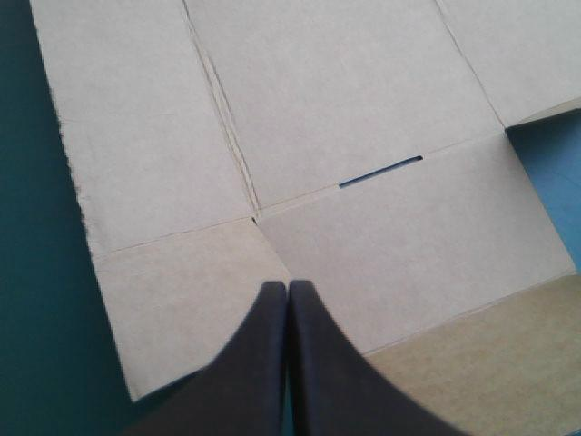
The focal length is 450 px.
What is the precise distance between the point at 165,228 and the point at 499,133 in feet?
0.729

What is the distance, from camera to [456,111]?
300mm

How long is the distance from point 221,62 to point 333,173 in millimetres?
110

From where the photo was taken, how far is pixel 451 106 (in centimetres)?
30.1

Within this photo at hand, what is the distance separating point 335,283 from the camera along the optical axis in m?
0.272

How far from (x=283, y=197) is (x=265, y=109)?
6.3 cm

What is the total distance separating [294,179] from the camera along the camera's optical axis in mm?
289

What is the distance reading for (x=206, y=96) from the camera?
0.992ft

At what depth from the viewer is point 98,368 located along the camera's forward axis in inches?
10.20

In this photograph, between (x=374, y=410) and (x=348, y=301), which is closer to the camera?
(x=374, y=410)

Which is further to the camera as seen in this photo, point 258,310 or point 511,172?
point 511,172

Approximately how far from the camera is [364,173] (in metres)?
0.290

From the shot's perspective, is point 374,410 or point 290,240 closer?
point 374,410

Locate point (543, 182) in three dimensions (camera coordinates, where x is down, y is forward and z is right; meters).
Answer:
(-0.009, 0.287, 0.162)

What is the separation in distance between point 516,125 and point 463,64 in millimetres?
55

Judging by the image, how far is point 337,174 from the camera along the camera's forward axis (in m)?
0.290

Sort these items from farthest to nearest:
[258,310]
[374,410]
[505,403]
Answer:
1. [505,403]
2. [258,310]
3. [374,410]

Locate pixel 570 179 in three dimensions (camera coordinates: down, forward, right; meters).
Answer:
(-0.010, 0.287, 0.179)

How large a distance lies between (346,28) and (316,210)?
133mm

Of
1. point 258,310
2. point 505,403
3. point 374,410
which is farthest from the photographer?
point 505,403

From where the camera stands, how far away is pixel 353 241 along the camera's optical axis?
0.915 feet

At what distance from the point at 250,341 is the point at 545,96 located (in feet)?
0.971

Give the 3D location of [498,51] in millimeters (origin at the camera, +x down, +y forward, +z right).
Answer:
(-99, 311, 145)
